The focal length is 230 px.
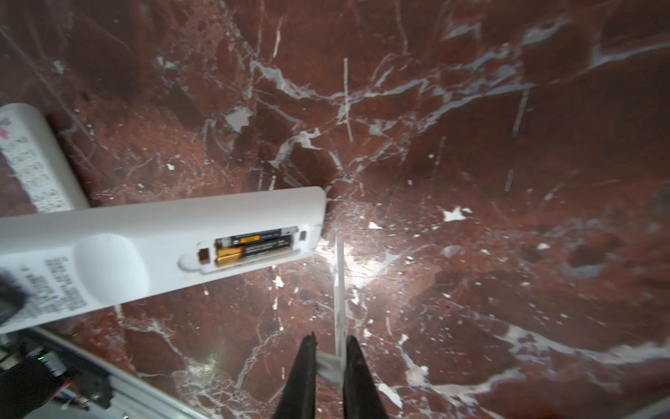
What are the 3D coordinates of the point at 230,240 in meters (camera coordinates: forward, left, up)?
(0.124, 0.050, -0.014)

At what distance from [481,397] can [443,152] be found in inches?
7.00

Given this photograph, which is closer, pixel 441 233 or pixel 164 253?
pixel 164 253

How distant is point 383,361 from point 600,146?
189 millimetres

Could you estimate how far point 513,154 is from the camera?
13.0cm

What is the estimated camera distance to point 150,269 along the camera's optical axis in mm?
110

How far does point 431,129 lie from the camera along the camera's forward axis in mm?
137

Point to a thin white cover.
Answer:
[339, 290]

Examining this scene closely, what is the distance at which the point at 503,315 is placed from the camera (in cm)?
15.7

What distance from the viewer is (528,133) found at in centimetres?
12.5

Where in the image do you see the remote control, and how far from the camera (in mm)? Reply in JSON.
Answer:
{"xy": [145, 246], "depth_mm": 103}

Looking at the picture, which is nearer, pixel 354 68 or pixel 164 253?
pixel 164 253

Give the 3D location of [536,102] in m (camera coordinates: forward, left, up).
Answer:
(0.121, -0.107, 0.052)

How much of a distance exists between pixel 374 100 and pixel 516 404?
8.97 inches

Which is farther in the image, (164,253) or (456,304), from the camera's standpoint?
(456,304)

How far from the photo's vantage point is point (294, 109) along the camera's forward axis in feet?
0.510

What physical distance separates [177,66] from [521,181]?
234 millimetres

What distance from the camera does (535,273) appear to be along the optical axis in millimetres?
144

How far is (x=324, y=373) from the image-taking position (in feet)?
0.264
